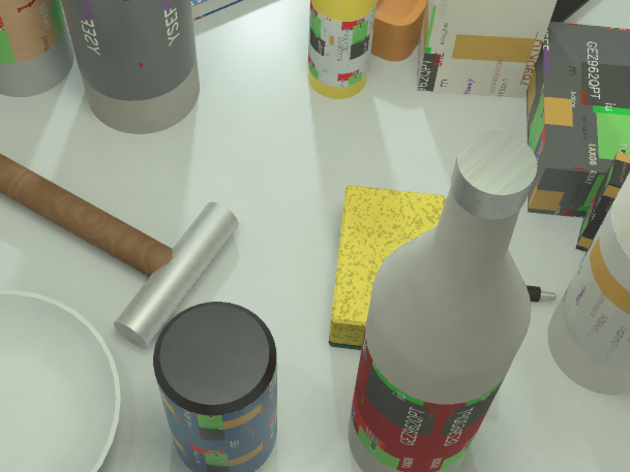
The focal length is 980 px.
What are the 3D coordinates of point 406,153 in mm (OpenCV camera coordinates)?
(69, -62, 743)

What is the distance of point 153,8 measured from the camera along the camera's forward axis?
64.1 cm

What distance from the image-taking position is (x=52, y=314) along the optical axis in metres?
0.632

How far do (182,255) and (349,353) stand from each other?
0.130m

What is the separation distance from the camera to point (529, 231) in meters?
0.710

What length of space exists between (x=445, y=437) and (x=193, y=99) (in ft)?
1.157

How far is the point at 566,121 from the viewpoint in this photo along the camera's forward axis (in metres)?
0.690

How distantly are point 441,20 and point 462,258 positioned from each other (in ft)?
1.121

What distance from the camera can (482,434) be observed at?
2.069 ft

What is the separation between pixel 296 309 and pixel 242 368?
0.158 metres

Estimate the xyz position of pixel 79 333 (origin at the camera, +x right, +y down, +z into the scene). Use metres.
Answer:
(-0.151, 0.062, 0.627)

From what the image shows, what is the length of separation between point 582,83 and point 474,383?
1.071ft

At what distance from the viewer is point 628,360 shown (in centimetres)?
60.1

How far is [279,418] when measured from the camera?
2.072 feet

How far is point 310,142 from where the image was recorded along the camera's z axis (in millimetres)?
746

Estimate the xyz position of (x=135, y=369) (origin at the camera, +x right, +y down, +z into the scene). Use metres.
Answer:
(-0.119, 0.088, 0.646)

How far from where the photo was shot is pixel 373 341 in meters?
0.478
